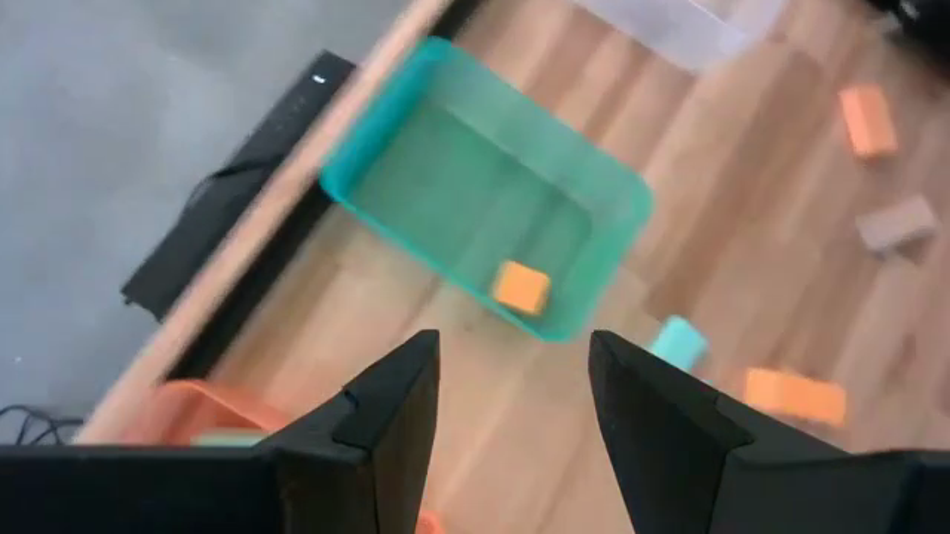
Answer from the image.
- Suppose the teal block @ <680, 343> stays put and the small orange cube @ <523, 284> gets nudged away from it. Seen from the camera, does the small orange cube @ <523, 284> slide left or right?
- left
- If the teal block @ <680, 343> gets towed away from the middle of the image, which side goes last, left or right?
- left
